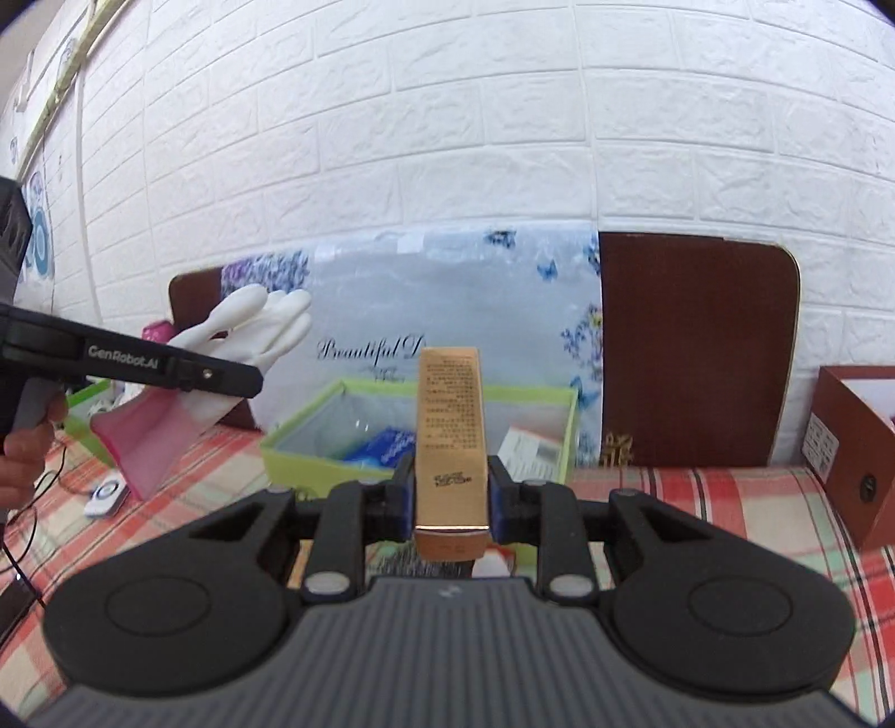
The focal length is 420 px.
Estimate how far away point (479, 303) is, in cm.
40.4
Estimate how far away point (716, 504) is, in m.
0.31
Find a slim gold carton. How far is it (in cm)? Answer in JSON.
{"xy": [451, 437], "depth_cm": 13.4}
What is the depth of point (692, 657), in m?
0.04
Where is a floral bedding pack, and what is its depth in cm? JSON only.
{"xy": [448, 297], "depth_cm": 41.2}
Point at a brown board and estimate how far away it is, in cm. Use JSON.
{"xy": [694, 347], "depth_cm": 34.8}
